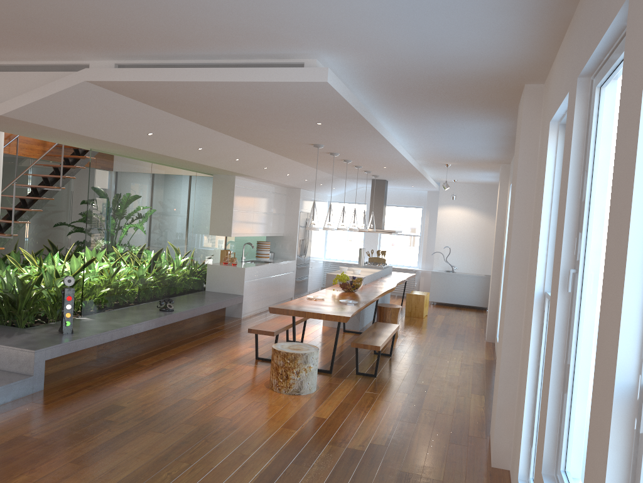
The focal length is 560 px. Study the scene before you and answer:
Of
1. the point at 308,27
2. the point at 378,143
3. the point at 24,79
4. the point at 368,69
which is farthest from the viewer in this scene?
the point at 378,143

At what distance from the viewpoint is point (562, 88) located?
2.81 metres

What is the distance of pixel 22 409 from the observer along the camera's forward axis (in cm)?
439

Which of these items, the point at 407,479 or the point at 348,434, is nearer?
the point at 407,479

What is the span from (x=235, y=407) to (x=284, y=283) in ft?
19.8

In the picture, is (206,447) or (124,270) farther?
(124,270)

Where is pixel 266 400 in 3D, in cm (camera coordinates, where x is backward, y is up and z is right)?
(-503, -144, -50)

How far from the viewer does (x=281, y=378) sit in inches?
207

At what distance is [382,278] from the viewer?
9.99 metres

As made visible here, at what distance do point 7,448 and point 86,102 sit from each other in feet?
8.39

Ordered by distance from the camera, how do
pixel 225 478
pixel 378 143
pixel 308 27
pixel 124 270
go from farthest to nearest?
pixel 124 270
pixel 378 143
pixel 225 478
pixel 308 27

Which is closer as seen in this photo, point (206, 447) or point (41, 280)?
point (206, 447)

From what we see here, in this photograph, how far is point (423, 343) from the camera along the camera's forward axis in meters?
8.06

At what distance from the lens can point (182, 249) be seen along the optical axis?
27.3 feet

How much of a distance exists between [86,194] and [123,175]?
11.2 feet

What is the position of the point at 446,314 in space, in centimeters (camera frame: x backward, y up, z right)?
(-1090, -143, 245)

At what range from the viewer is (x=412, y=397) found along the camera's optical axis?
214 inches

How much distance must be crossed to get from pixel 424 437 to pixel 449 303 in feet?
25.8

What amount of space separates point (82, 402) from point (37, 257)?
3.99 meters

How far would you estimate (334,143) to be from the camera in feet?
20.5

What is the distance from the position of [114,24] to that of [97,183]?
136 inches

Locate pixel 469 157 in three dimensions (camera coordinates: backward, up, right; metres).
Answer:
(-7.94, 1.19, 2.11)

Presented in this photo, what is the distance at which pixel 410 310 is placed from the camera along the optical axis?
33.8 feet
